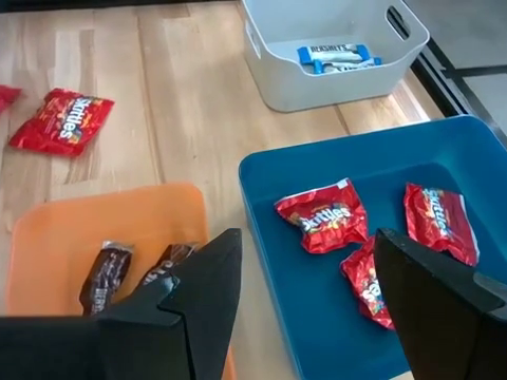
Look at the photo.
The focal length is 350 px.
Seen from the reverse side of a transparent slide of this photo, which side of the red candy packet at 67,122 is the red crinkled candy wrapper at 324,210 on: left or right?
(A) left
(B) right
(A)

If the red candy packet at 67,122 were exchanged with the red crinkled candy wrapper, would the red candy packet at 67,122 have to travel leftward in the camera's view?
(A) no
(B) yes
(A)

If pixel rows were numbered from the bottom of the photo upward, which of the red candy packet at 67,122 or the red crinkled candy wrapper would sit on a higher-numbered row?
(A) the red crinkled candy wrapper
(B) the red candy packet
(B)

